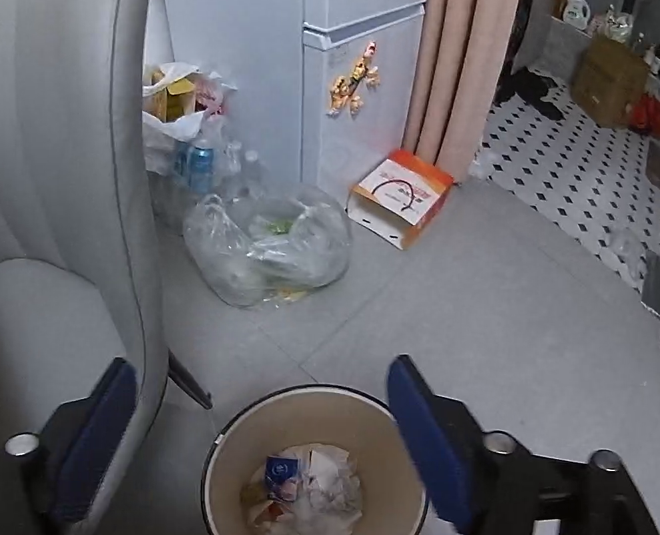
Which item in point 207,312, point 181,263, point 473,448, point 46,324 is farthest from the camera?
point 181,263

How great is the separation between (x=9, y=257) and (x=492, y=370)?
1020 millimetres

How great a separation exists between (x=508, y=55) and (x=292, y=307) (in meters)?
1.443

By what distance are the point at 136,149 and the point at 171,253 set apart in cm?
83.7

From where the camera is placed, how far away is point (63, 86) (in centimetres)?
28.1

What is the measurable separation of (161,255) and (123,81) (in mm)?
876

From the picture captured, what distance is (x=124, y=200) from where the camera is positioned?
26.4 centimetres

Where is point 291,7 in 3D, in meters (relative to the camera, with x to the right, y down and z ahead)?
(-0.055, -0.492, 0.665)

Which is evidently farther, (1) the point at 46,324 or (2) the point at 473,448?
(1) the point at 46,324

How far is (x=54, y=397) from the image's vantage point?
0.372m

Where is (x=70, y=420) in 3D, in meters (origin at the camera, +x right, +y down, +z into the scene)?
(-0.058, 0.036, 0.076)

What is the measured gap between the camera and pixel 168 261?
1018 millimetres

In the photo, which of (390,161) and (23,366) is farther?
(390,161)

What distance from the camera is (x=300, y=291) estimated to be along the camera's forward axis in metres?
0.964

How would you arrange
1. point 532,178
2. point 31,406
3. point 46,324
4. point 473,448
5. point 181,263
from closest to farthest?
point 473,448 → point 31,406 → point 46,324 → point 181,263 → point 532,178

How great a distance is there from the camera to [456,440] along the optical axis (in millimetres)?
84

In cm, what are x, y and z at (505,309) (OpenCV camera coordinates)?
(48.0, 11.4, 104.0)

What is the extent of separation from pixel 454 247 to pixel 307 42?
0.705m

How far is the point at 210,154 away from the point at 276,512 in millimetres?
722

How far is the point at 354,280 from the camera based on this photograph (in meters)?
1.050

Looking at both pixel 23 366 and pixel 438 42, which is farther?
pixel 438 42

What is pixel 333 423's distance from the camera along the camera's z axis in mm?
521

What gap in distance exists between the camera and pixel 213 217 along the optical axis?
2.718ft
